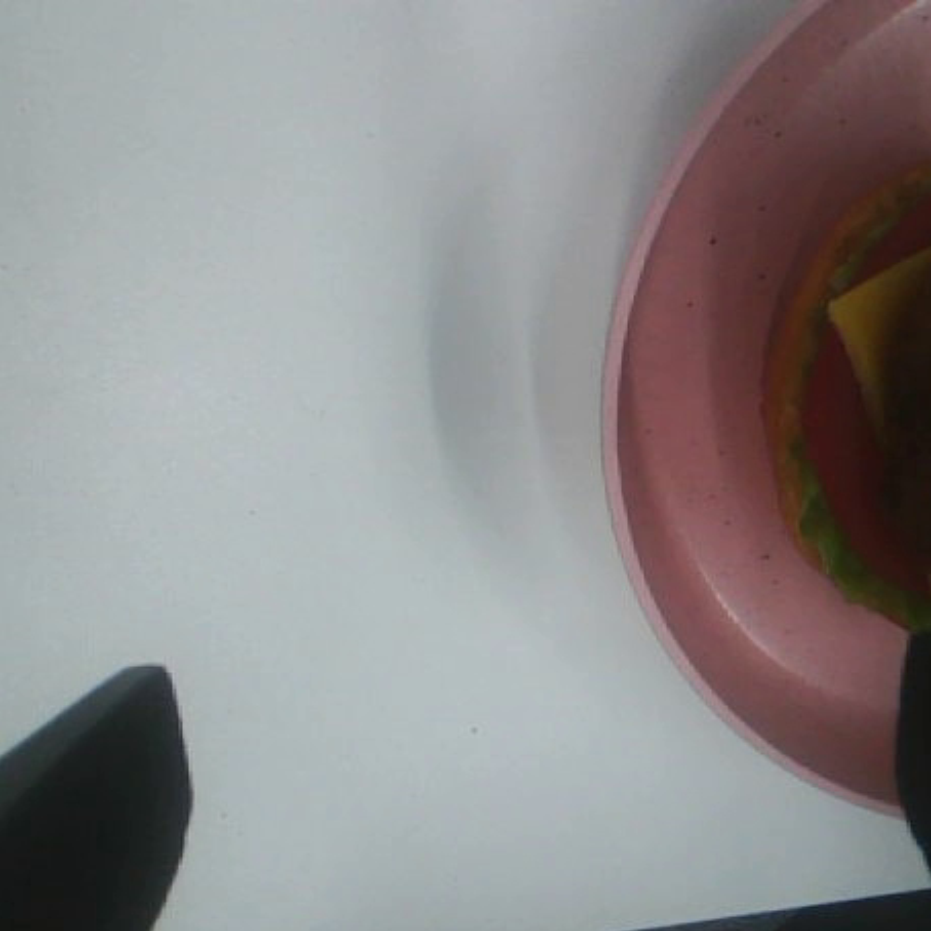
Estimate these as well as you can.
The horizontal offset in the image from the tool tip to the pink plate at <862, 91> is 8cm right.
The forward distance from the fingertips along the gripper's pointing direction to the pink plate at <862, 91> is 14cm.
